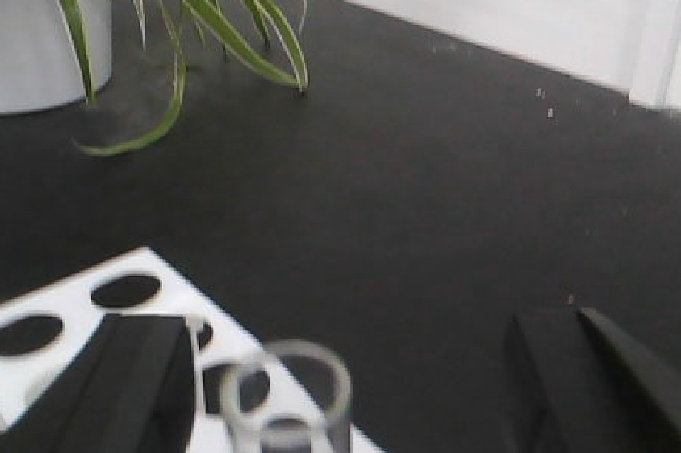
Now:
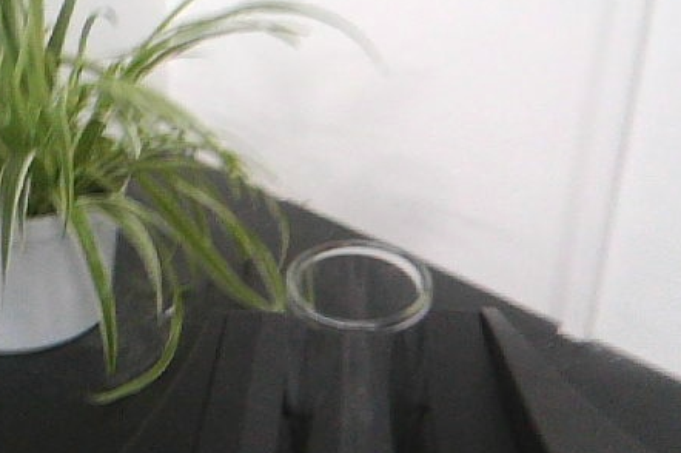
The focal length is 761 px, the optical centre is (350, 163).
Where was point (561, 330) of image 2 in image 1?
[629, 98]
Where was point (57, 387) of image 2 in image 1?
[47, 147]
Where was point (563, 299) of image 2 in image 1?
[632, 64]
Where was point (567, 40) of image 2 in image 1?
out of view
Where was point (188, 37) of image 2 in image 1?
out of view
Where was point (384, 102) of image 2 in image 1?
out of view
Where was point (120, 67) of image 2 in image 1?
out of view
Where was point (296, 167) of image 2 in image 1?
out of view
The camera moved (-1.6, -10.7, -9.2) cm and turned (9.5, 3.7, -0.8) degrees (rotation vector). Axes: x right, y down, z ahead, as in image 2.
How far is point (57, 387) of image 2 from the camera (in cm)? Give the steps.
In image 1: (47, 147)
Lens distortion: small
With the camera's turn undone = (47, 147) rotated by (-9.5, -3.7, 0.8) degrees = (-16, 271)
Shift in y = 271 − 387 = -116 px
Pixels from centre = 271 − 163 = 108 px
Depth = (focal length × move down − pixels from centre × move ahead) ÷ shift = (761 × (-10.7) − 108 × (-9.2)) ÷ (-116) = (-8142.7 − (-993.6)) ÷ (-116) = -7149.1 ÷ (-116) = 61.6 cm
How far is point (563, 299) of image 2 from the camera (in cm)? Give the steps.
In image 1: (632, 64)
Lens distortion: small
With the camera's turn undone = (632, 64) rotated by (-9.5, -3.7, 0.8) degrees = (576, 195)
Shift in y = 195 − 299 = -104 px
Pixels from centre = 195 − 163 = 32 px
Depth = (focal length × move down − pixels from centre × move ahead) ÷ shift = (761 × (-10.7) − 32 × (-9.2)) ÷ (-104) = (-8142.7 − (-294.4)) ÷ (-104) = -7848.3 ÷ (-104) = 75.5 cm
